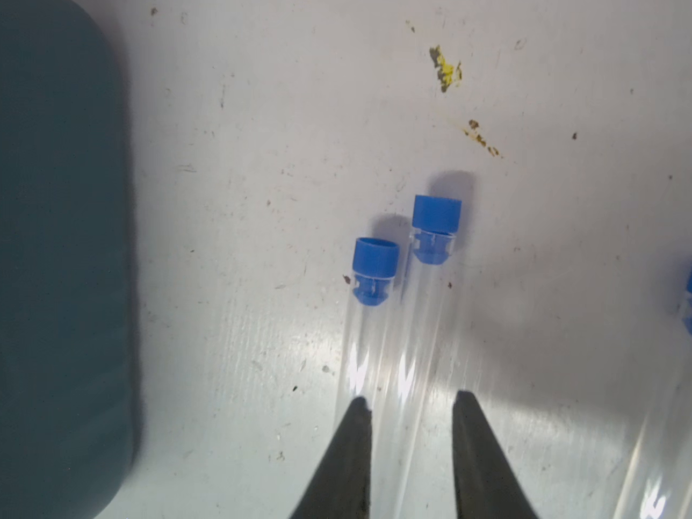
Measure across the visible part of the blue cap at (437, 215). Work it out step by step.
Real size ≈ 1.5 cm
Edge pixels: (413, 212), (459, 218)
Size in the image = √((459 - 413)² + (218 - 212)²) = 46 px
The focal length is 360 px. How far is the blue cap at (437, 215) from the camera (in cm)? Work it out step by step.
Depth = focal length × real size / size in the image = 360 × 1.5 / 46 = 11.7 cm
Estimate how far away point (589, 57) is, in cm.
11.0
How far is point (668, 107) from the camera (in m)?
0.105
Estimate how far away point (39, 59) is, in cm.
12.0
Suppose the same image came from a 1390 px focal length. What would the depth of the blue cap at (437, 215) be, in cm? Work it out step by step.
Depth = focal length × real size / size in the image = 1390 × 1.5 / 46 = 45.3 cm
